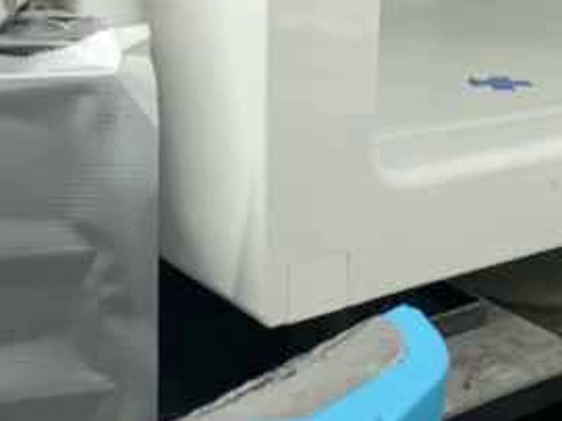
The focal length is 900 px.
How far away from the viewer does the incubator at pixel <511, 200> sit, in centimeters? Roughly 26.4 cm.
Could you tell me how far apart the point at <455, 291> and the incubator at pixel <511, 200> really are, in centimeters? Roughly 3.5 cm.
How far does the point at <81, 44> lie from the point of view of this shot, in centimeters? Roughly 19.7 cm.
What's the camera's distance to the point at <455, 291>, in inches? Roughly 11.0 in.
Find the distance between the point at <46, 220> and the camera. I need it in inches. Roughly 7.8 in.
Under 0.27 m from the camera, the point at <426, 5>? No.
